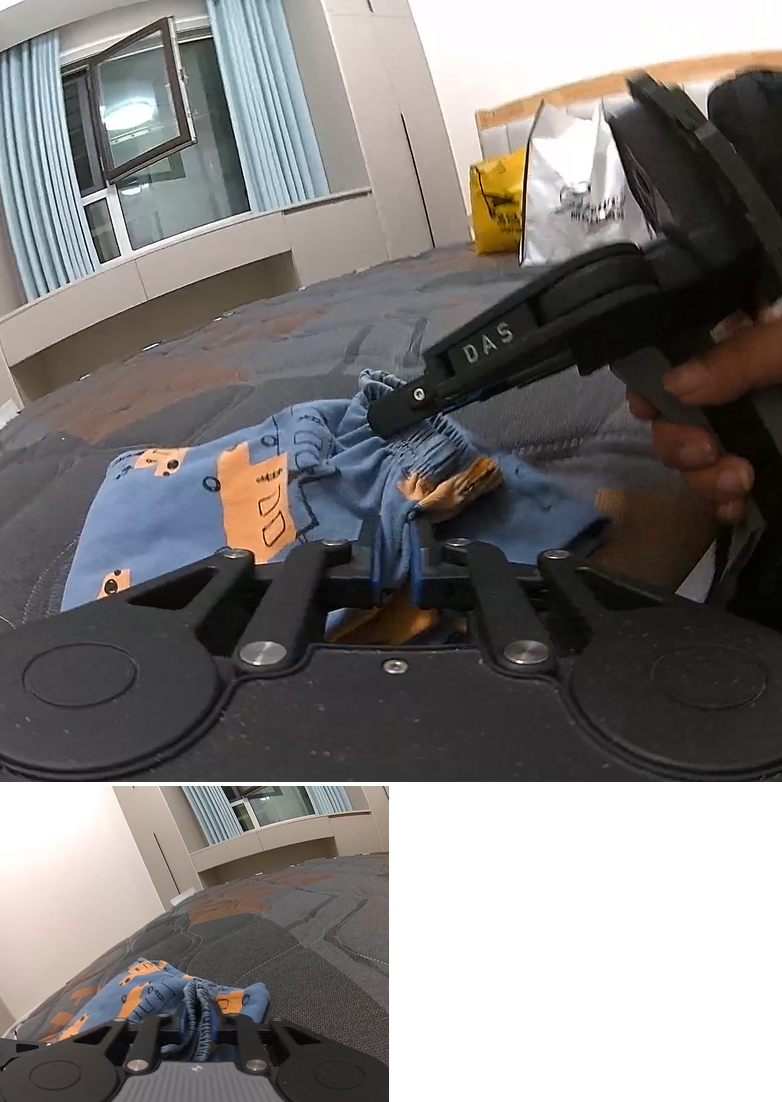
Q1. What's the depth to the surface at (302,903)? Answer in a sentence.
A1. Relative to the camera, the surface at (302,903) sits at a depth of 1.4 feet.

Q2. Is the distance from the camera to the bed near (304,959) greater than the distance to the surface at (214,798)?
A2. No.

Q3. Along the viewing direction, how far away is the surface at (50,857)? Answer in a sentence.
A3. In this image, the depth of the surface at (50,857) is roughly 4.1 feet.

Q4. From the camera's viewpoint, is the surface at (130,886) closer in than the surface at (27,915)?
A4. No.

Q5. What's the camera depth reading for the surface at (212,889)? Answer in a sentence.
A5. The distance between the camera and the surface at (212,889) comes out to 4.1 feet.

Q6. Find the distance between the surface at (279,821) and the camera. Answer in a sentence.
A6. The surface at (279,821) is at a depth of 6.4 feet.

